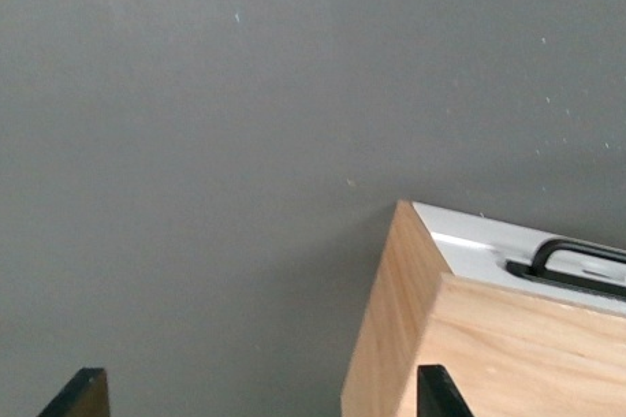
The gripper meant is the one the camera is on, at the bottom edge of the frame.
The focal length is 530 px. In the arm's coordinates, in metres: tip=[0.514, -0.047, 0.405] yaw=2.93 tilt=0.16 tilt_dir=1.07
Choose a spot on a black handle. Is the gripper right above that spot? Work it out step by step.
Black handle: pixel (535, 271)
Spot straight below the gripper: (305, 166)
Gap right in the picture ~ 0.185 m
Gap up in the picture ~ -0.057 m
Picture right, in the arm's axes = (cos(yaw), sin(yaw)) = (cos(2.93), sin(2.93)) = (-0.978, 0.210)
Picture up, in the arm's axes = (-sin(yaw), cos(yaw)) = (-0.210, -0.978)
Move = gap right * picture right + gap up * picture up = 0.185 * (-0.978, 0.210) + (-0.057) * (-0.210, -0.978) = (-0.169, 0.095) m
New position = tip + move = (0.514, -0.047) + (-0.169, 0.095) = (0.345, 0.048) m
Distance to move = sqrt((-0.169)**2 + 0.095**2) = 0.194 m
Lined up (within 0.02 m)? 0.194 >= 0.02, so no
